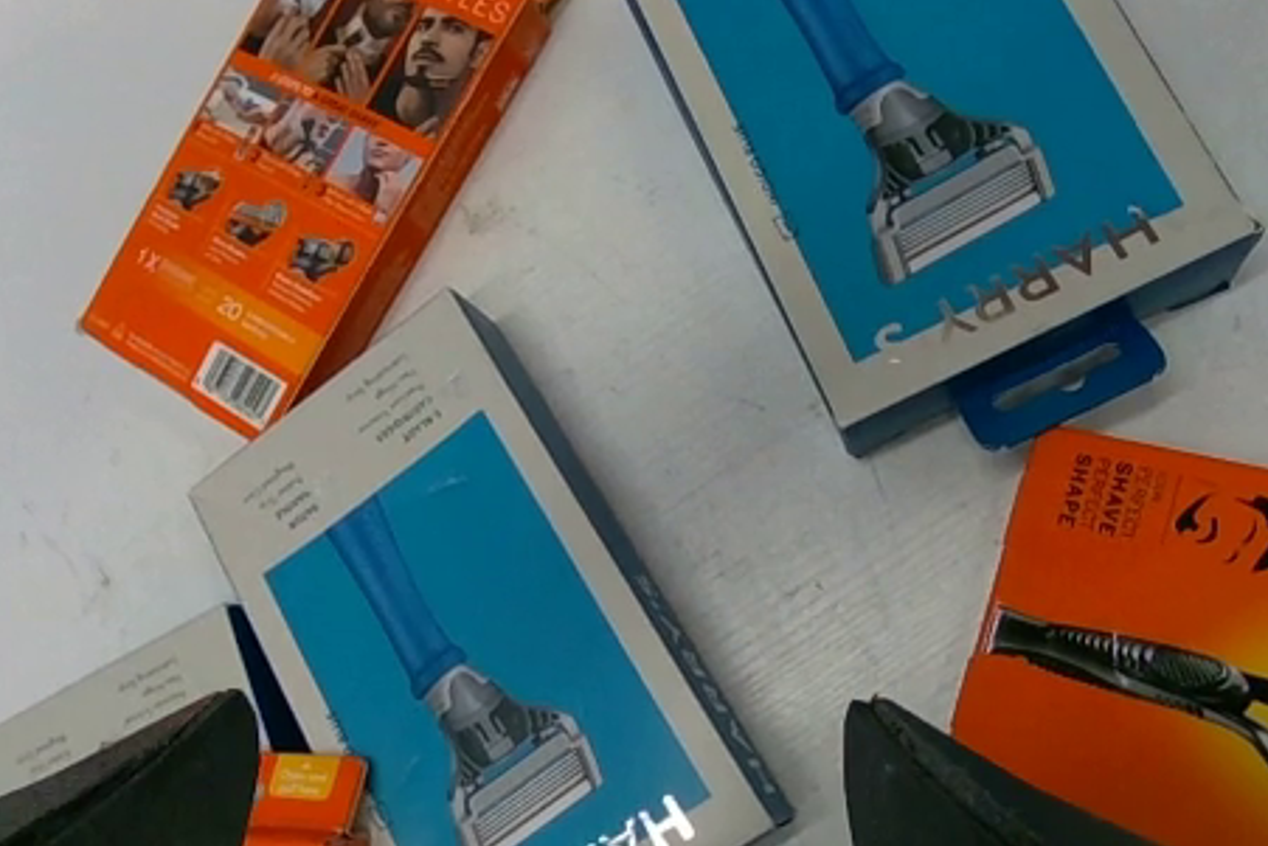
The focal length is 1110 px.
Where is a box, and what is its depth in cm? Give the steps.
Position in the image: (943, 63)
Opposite edges: (734, 211), (1122, 19)
Span in the image = √((1122 - 734)² + (211 - 19)²) = 433 px
Physical span ≈ 11.1 cm
Distance = focal length × physical span / span in the image = 1110 × 11.1 / 433 = 28.5 cm
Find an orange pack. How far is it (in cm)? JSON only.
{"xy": [400, 26], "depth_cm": 37.0}
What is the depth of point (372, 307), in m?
0.377
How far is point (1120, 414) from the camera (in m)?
0.306
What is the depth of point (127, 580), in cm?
40.9
